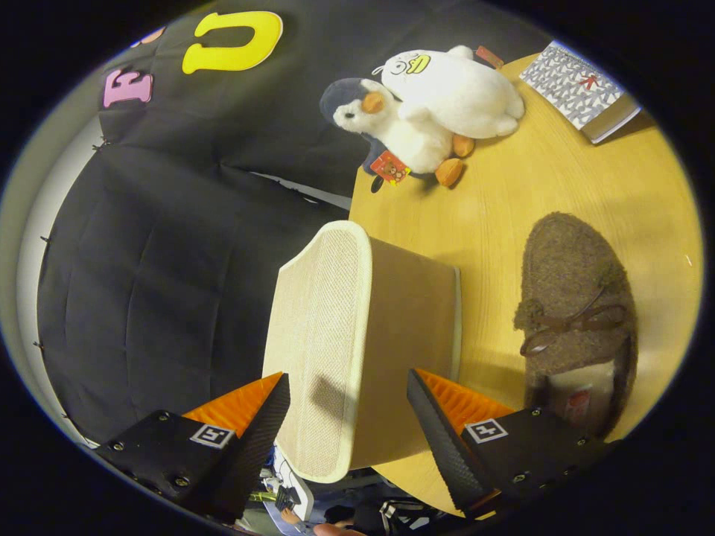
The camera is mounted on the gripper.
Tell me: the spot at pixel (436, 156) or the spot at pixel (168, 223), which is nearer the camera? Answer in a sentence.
The spot at pixel (436, 156) is in front.

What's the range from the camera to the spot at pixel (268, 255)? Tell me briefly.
91.5 centimetres or so.

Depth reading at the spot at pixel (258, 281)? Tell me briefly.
Around 88.5 centimetres.

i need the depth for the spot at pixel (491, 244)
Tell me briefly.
Estimated at 25.7 centimetres.

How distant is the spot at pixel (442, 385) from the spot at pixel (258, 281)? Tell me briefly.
roughly 88.0 centimetres

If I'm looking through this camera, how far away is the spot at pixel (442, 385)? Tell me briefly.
Looks like 11.6 centimetres.

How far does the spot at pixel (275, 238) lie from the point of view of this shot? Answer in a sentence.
Its depth is about 93.6 centimetres.

